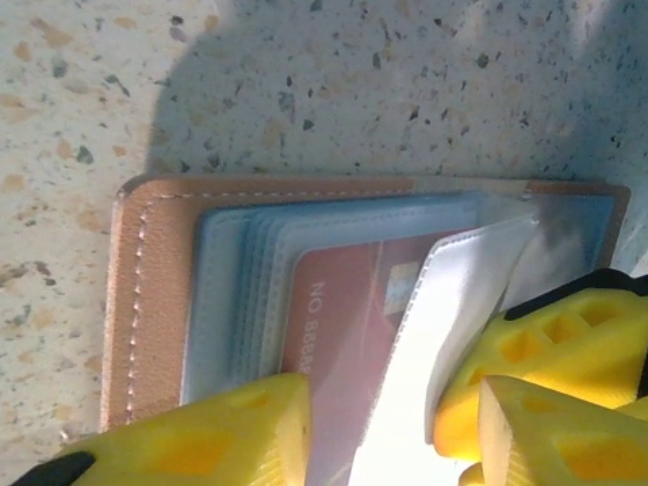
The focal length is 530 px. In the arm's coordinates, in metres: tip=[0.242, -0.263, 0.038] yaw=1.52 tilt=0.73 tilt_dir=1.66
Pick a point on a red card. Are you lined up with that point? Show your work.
Red card: pixel (340, 330)
Spot straight below the gripper: (339, 358)
Error right in the image ≈ 0.001 m
Error up in the image ≈ 0.006 m
Image right, in the arm's axes = (cos(yaw), sin(yaw)) = (cos(1.52), sin(1.52)) = (0.051, 0.999)
Image up, in the arm's axes = (-sin(yaw), cos(yaw)) = (-0.999, 0.051)
Move = error right · image right + error up · image up = 0.001 · (0.051, 0.999) + 0.006 · (-0.999, 0.051) = (-0.006, 0.001) m
New position = tip + move = (0.242, -0.263) + (-0.006, 0.001) = (0.236, -0.262) m
Length of the move = √((-0.006)² + 0.001²) = 0.006 m
Lined up (within 0.02 m)? 0.006 < 0.02, so yes
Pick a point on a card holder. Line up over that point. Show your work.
Card holder: pixel (125, 291)
Spot straight below the gripper: (339, 358)
Error right in the image ≈ -0.033 m
Error up in the image ≈ 0.023 m
Image right, in the arm's axes = (cos(yaw), sin(yaw)) = (cos(1.52), sin(1.52)) = (0.051, 0.999)
Image up, in the arm's axes = (-sin(yaw), cos(yaw)) = (-0.999, 0.051)
Move = error right · image right + error up · image up = -0.033 · (0.051, 0.999) + 0.023 · (-0.999, 0.051) = (-0.025, -0.032) m
New position = tip + move = (0.242, -0.263) + (-0.025, -0.032) = (0.217, -0.295) m
Length of the move = √((-0.025)² + (-0.032)²) = 0.041 m
Lined up before the move (within 0.02 m)? 0.041 ≥ 0.02, so no
